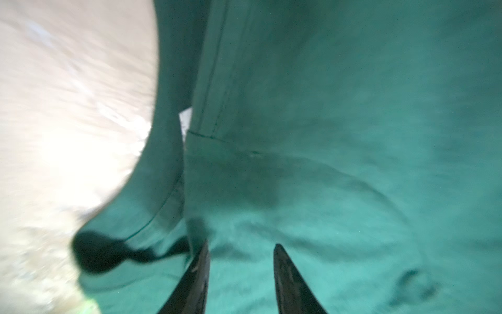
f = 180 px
How far is the fingertip position from the green cloth at pixel x=340, y=156? A rough figure will do.
Answer:
3 inches
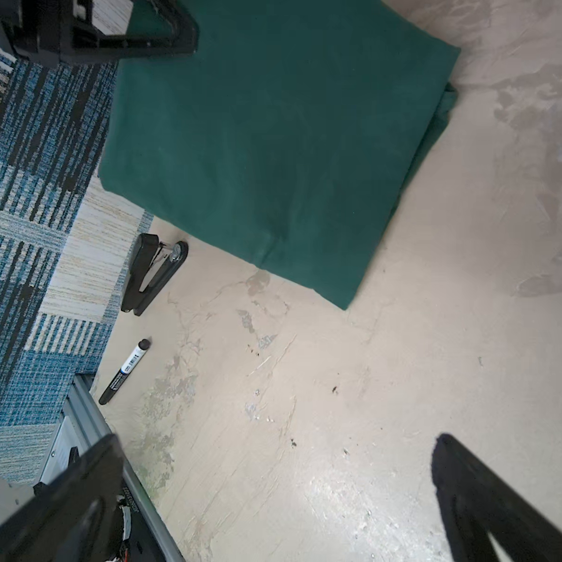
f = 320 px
How far is the fingertip position from the cloth at pixel x=270, y=139? A rough figure will do.
Answer:
9 inches
